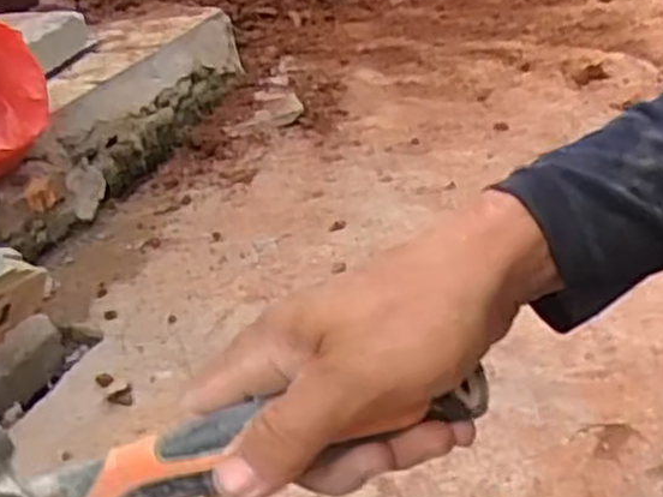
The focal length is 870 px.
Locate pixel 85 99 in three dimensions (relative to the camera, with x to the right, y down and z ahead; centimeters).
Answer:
(-42.9, -26.1, 150.1)

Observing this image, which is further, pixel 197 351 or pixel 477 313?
pixel 197 351

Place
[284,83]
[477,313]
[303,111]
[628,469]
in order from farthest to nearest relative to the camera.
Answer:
[284,83] → [303,111] → [628,469] → [477,313]

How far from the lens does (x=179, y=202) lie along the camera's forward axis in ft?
5.071

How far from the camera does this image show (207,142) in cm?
175.3

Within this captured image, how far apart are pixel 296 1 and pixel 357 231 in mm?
1705

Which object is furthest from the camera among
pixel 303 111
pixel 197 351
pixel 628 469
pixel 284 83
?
pixel 284 83

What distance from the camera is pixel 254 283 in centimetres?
124.7

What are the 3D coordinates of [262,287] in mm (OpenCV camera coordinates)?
(-100, 56, 1238)

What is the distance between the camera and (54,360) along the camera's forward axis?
1107 mm

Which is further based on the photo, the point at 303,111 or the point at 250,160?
the point at 303,111

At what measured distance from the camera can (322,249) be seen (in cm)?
133.0

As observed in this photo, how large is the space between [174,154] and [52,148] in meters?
0.325

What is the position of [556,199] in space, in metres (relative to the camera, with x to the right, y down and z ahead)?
(0.084, -0.018, 0.326)

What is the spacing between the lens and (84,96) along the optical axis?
4.942ft

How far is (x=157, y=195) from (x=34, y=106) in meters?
0.339

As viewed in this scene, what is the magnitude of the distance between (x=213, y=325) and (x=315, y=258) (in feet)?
0.757

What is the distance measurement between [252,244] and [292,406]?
3.464 feet

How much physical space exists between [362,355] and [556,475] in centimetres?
60.2

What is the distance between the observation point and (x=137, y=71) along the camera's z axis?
1663 millimetres

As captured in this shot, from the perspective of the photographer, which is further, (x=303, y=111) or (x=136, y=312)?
(x=303, y=111)

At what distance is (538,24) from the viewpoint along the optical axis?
2.572m

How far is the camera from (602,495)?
32.09 inches
